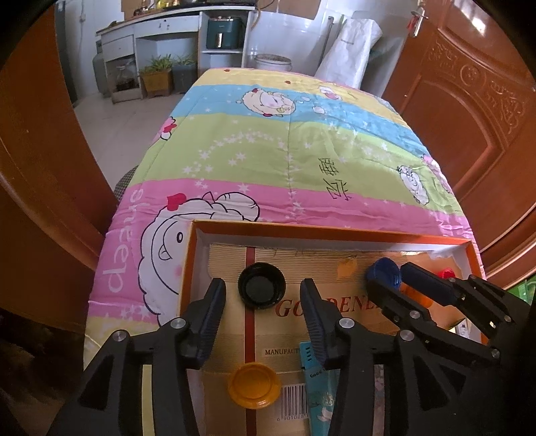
[request] Is the breadth of the black bottle cap smaller than 6 cm? Return a boolean.
[reply] True
[request] How far is the orange-rimmed box from where the picture was taken, in cm?
[reply] The camera is 13.4 cm from the orange-rimmed box.
[request] Which one is less deep in the scene, the black bottle cap or the teal packet?
[reply] The teal packet, by the look of it.
